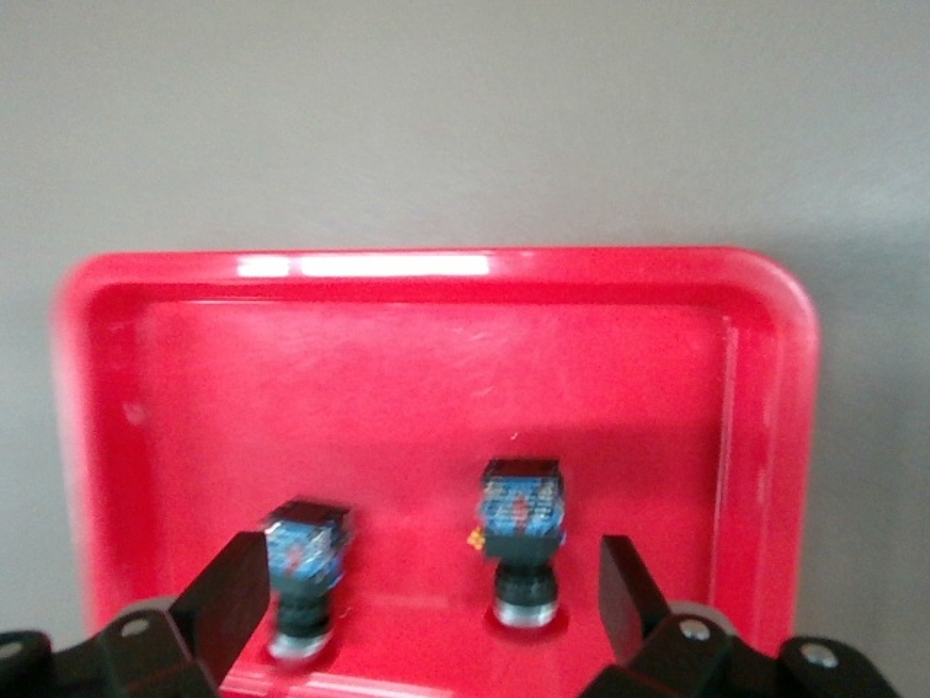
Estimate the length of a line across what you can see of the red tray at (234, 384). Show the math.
Actual span ≈ 33.5 cm
Edge pixels: (70, 473), (805, 473)
Apparent span = 805 - 70 = 735 px
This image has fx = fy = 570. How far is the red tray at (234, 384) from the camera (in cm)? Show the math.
Distance = focal length × actual span / apparent span = 570 × 33.5 / 735 = 26.0 cm
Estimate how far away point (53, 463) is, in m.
0.314
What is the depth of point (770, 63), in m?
0.222
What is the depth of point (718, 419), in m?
0.245
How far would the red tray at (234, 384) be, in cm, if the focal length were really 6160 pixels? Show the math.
Distance = focal length × actual span / apparent span = 6160 × 33.5 / 735 = 280.8 cm
